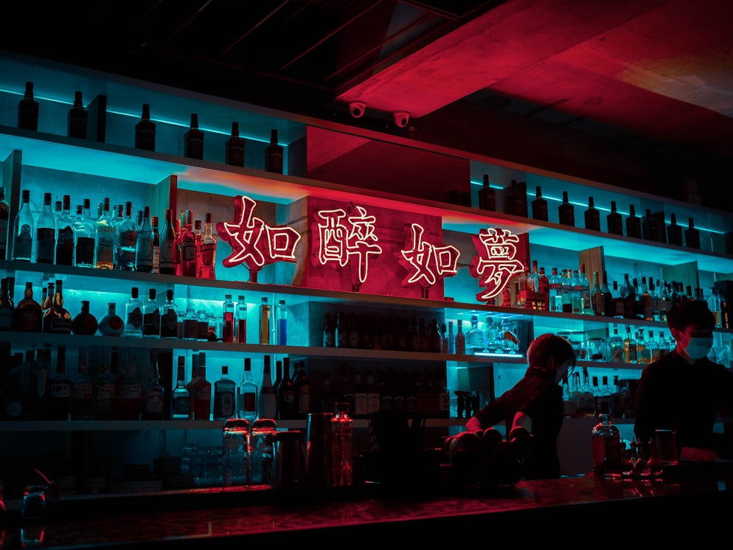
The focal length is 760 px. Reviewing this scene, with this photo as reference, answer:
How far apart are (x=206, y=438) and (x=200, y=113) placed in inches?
63.0

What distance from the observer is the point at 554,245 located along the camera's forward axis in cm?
532

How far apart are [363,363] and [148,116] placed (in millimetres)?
1763

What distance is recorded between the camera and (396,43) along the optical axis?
12.2ft

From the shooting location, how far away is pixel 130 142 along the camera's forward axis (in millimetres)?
3787

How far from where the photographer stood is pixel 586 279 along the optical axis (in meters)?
5.18

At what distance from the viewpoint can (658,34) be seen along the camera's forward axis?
4.25 m

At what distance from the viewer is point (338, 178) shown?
414 centimetres

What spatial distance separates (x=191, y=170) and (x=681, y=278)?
13.2 ft

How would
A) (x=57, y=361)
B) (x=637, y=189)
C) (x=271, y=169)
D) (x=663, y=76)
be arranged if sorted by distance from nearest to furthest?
(x=57, y=361)
(x=271, y=169)
(x=663, y=76)
(x=637, y=189)

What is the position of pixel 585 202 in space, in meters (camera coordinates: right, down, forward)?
(1.61, -0.53, 5.57)

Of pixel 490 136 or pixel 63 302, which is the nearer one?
pixel 63 302

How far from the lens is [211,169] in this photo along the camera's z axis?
3590mm

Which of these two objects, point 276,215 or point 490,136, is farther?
point 490,136

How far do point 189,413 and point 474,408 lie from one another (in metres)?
1.80

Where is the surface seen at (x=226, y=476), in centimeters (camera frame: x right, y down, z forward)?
(-39, 56, 214)

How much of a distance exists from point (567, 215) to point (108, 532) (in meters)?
4.15

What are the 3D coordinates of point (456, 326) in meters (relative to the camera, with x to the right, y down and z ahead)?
(0.57, 0.32, 4.77)

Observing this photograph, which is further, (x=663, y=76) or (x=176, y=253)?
(x=663, y=76)

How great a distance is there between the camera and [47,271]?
312 cm

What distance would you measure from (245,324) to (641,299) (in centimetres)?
300

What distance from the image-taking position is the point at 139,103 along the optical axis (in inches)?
142

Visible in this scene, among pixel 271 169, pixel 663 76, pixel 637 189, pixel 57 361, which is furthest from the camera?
pixel 637 189
